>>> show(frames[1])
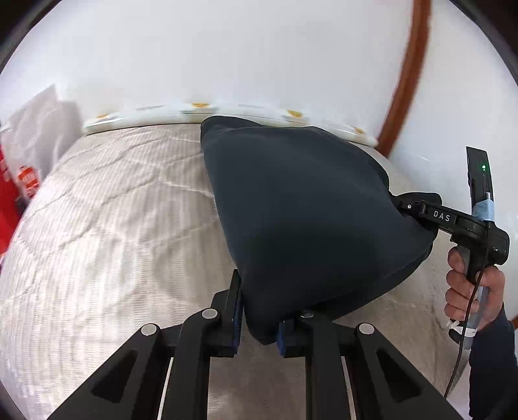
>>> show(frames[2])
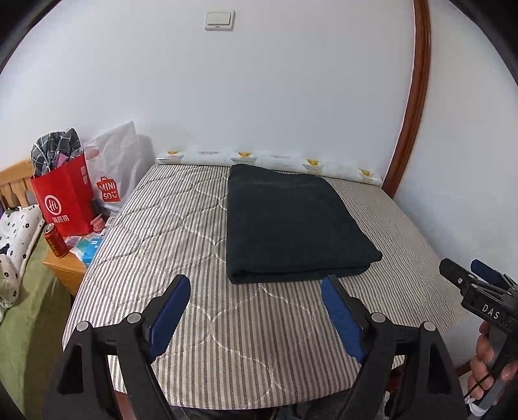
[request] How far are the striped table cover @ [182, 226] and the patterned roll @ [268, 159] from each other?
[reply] About 38.9 cm
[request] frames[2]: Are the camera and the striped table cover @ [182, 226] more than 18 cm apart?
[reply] Yes
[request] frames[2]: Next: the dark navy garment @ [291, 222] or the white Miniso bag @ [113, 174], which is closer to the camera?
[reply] The dark navy garment
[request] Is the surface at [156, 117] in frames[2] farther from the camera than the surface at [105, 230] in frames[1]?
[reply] Yes
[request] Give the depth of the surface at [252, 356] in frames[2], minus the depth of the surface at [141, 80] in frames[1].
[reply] -10.8 cm
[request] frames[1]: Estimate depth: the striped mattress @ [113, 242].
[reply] About 16.8 cm
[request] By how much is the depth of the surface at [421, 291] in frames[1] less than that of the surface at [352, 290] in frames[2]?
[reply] 11.9 cm
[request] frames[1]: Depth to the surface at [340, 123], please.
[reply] About 53.7 cm
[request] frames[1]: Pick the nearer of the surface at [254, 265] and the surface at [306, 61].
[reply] The surface at [254, 265]
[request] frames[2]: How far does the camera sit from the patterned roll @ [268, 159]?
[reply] About 64.4 cm
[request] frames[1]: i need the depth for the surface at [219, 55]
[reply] About 33.7 cm
